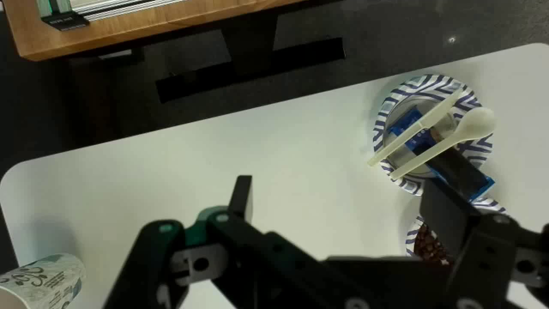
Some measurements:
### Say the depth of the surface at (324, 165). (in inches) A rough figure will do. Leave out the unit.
16

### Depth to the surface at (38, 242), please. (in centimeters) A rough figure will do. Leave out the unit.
40

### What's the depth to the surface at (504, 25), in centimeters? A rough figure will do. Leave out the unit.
112

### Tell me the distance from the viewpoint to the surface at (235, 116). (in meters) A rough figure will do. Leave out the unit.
0.40

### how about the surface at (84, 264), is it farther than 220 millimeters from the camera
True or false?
true

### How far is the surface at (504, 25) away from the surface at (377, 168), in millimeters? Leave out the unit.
1092

